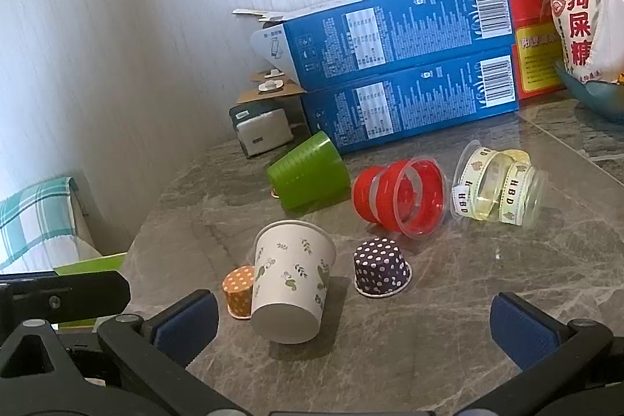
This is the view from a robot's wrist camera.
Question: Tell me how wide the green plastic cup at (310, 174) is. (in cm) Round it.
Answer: About 9 cm.

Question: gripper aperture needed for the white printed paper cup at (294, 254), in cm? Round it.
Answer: About 6 cm.

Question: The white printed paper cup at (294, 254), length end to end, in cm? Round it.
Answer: About 10 cm.

